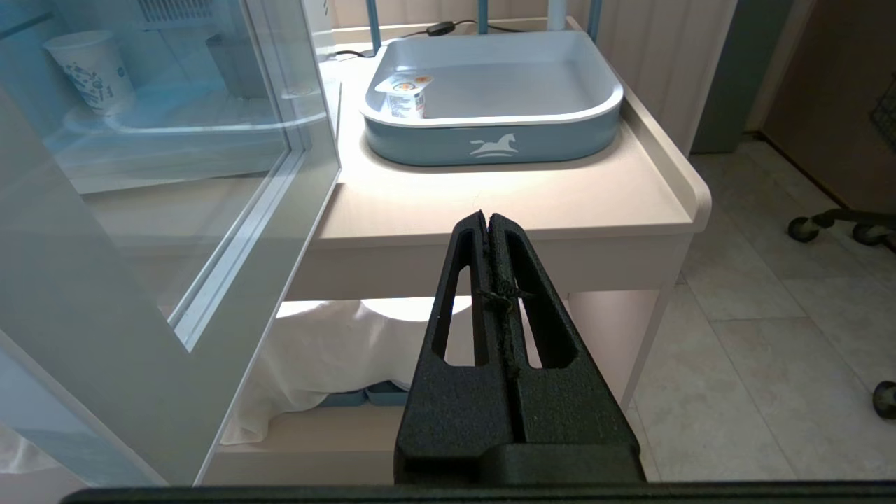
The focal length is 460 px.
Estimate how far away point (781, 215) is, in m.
1.80
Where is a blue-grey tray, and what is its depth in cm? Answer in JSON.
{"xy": [490, 132], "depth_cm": 53.4}
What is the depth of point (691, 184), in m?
0.46
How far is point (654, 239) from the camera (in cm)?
47.9
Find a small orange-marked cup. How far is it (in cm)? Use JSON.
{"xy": [405, 98], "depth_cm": 58.7}
